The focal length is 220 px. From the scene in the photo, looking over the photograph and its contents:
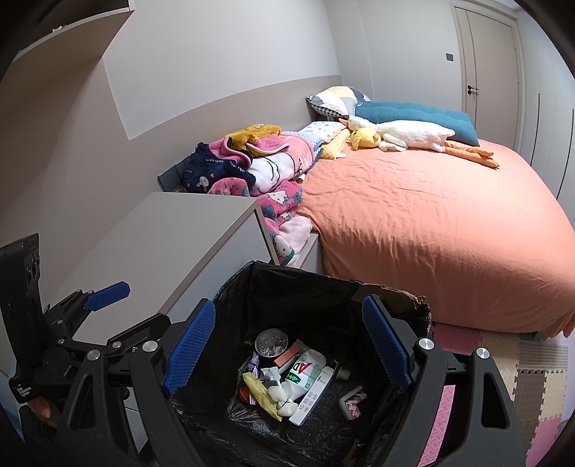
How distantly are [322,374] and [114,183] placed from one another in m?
0.807

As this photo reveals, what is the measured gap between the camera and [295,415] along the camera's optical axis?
0.343 metres

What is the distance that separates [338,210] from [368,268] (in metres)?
0.250

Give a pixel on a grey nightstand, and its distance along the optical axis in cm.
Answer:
(172, 245), 40.0 cm

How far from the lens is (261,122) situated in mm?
1119

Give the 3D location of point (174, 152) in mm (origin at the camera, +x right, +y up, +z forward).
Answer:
(-442, 345, 717)

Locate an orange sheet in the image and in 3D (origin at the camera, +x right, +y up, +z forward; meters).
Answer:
(430, 216), at (0.542, 0.097, 0.716)

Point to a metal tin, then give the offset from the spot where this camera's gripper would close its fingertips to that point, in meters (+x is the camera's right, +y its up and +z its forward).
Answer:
[271, 342], offset (-0.043, -0.204, 0.361)

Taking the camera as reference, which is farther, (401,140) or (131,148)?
(401,140)

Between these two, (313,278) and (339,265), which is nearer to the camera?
(313,278)

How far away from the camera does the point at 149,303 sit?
0.296 m

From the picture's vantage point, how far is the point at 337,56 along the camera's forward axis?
190.9 centimetres

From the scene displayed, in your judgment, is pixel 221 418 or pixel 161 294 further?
pixel 221 418

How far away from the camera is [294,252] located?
0.715 metres

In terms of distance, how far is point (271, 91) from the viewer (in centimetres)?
113.3

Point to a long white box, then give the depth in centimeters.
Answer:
(311, 399), 36.6 centimeters

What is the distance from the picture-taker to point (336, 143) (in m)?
1.274

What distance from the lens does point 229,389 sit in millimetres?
397

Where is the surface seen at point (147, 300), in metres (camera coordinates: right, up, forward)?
(-0.234, -0.097, 0.302)

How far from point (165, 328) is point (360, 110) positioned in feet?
6.262

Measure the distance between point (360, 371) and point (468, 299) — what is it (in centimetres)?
56.8

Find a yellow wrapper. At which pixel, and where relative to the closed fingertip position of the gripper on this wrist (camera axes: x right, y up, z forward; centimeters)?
[260, 394], offset (-6.0, -27.7, 24.2)

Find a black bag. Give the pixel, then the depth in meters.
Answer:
(233, 291), 0.422 meters
